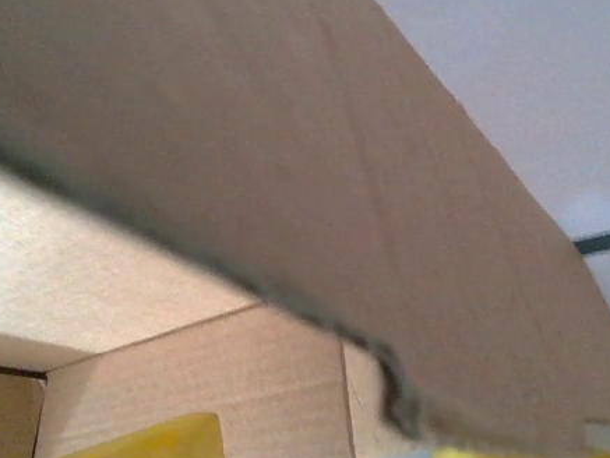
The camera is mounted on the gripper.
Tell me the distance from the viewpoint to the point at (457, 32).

I'd estimate 15.1 cm.

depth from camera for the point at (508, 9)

It's about 14.3 cm away.

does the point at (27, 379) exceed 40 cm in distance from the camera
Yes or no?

No.

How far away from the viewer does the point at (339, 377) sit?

Roughly 14.0 cm.

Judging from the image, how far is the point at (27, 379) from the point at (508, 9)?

Somewhere around 21.0 cm.

